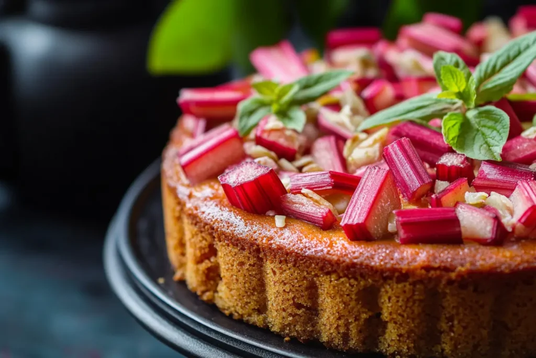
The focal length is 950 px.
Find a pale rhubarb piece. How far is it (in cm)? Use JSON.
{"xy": [371, 205], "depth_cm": 28.4}
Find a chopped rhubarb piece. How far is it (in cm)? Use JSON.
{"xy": [438, 41], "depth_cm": 37.7}
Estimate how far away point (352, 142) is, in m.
0.321
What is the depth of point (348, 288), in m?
0.285
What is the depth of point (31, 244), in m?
0.495
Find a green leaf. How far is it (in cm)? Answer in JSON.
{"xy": [413, 110], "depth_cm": 30.9}
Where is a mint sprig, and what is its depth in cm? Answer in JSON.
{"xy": [286, 99], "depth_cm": 33.1}
